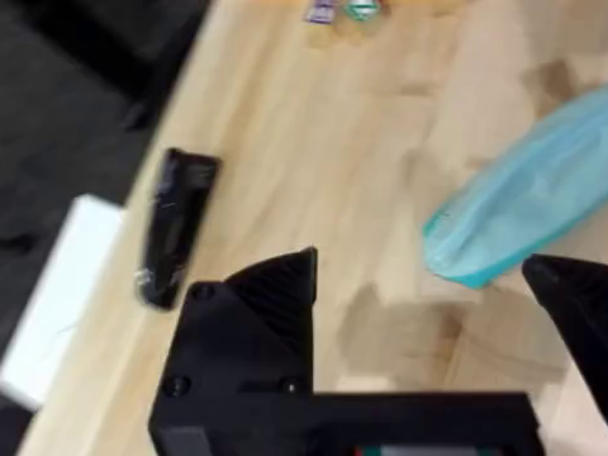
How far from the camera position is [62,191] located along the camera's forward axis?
69.14 inches

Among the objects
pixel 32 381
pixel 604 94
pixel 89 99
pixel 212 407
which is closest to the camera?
pixel 212 407

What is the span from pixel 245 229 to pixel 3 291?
161.8cm

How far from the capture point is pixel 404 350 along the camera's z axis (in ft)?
1.42

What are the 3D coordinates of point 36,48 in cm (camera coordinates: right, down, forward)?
(-113.3, -75.8, 199.9)

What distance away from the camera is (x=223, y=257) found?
51.5 cm

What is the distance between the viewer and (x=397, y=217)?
0.46 m

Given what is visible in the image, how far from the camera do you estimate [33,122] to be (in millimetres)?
1895

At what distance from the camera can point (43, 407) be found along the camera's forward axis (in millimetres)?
550

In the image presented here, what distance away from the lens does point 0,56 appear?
2053 millimetres

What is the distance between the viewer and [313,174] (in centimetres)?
50.4

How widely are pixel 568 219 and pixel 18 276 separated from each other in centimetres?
185.7

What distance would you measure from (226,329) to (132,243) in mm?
452

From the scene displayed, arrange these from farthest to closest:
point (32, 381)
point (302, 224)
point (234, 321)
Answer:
point (32, 381), point (302, 224), point (234, 321)

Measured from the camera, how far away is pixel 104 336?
54.4cm

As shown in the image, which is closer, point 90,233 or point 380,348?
point 380,348

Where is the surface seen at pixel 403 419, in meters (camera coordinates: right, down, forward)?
(0.022, 0.043, 0.102)

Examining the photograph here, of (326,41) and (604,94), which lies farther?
(326,41)

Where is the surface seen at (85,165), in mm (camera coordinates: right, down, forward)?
(-814, -233, 1752)

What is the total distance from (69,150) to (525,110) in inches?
69.27

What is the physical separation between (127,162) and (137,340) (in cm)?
130.1

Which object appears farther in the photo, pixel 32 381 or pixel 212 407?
pixel 32 381

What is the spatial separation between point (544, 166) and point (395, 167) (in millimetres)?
153
